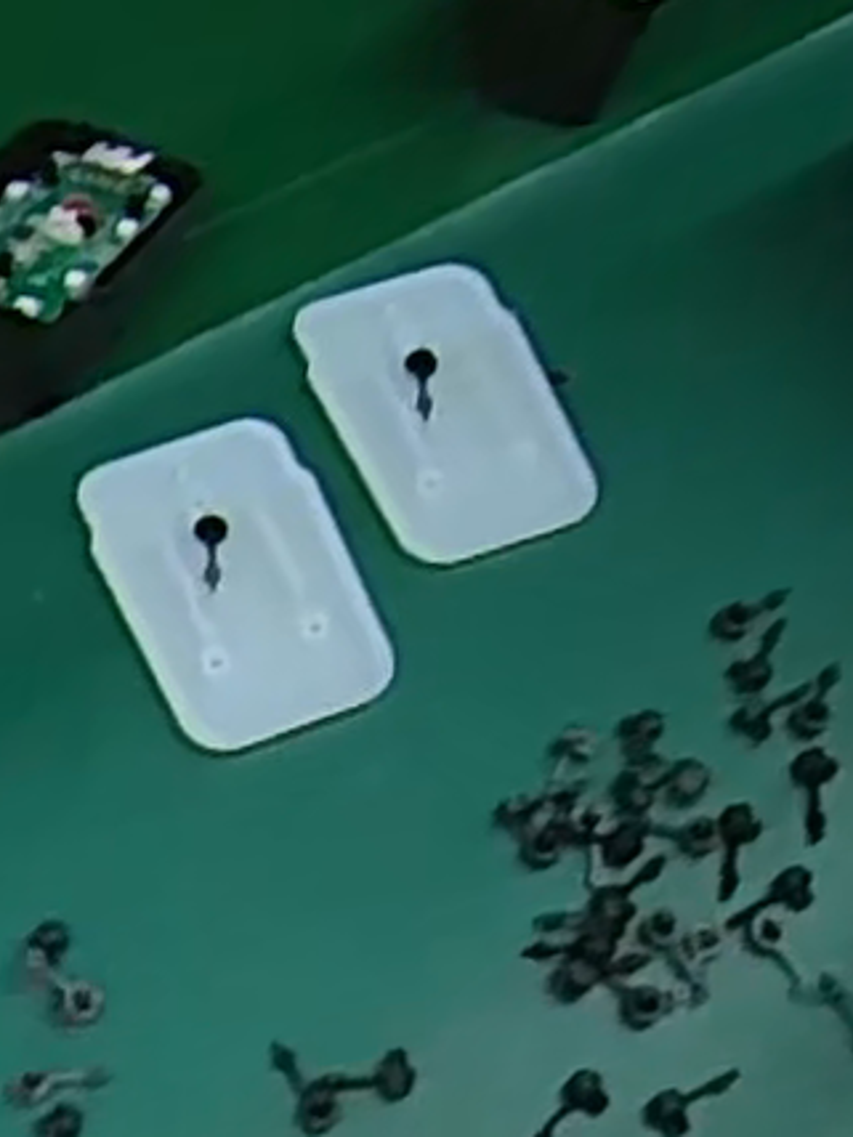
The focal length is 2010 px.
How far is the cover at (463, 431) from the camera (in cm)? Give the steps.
Edges: (376, 282), (509, 548)
Physical size ≈ 6.1 cm
Size in the image = √((509 - 376)² + (548 - 282)²) = 297 px
Distance from the camera = focal length × physical size / size in the image = 2010 × 6.1 / 297 = 41.3 cm
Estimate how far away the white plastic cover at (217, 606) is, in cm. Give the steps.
Edges: (166, 441), (299, 731)
Physical size ≈ 6.2 cm
Size in the image = √((299 - 166)² + (731 - 441)²) = 319 px
Distance from the camera = focal length × physical size / size in the image = 2010 × 6.2 / 319 = 39.1 cm
